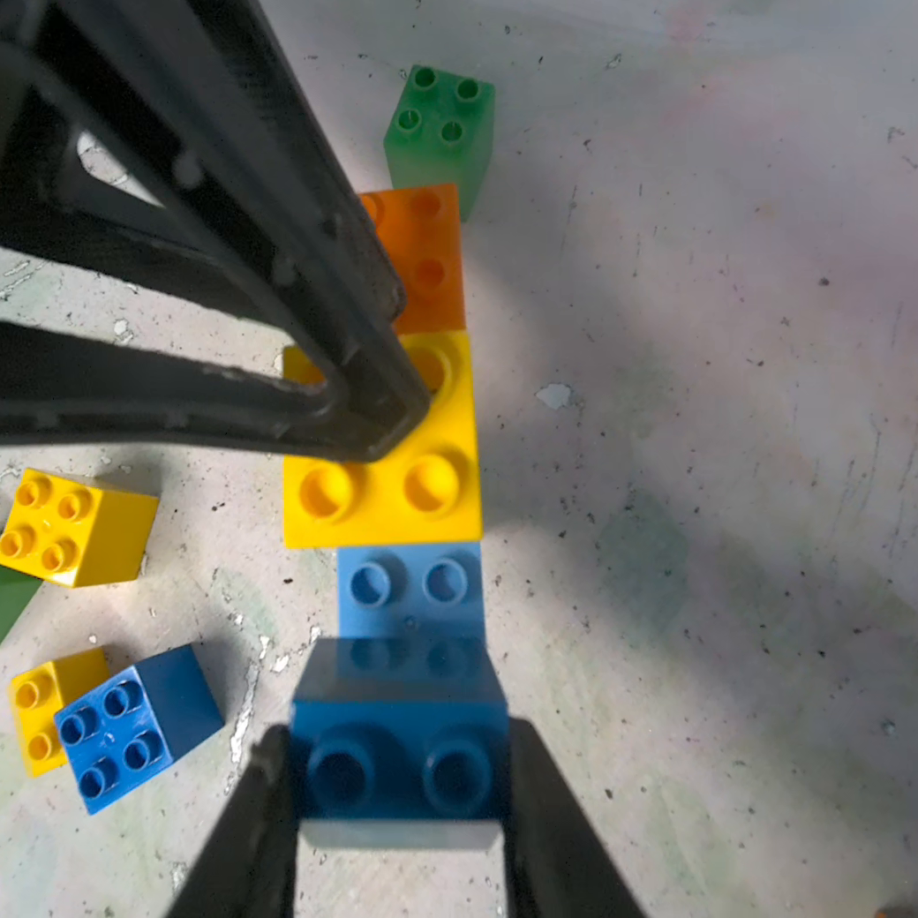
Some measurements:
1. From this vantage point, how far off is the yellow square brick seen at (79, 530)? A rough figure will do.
8 inches, roughly.
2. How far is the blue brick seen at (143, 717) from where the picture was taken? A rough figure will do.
About 7 inches.
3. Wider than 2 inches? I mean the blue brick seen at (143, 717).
no
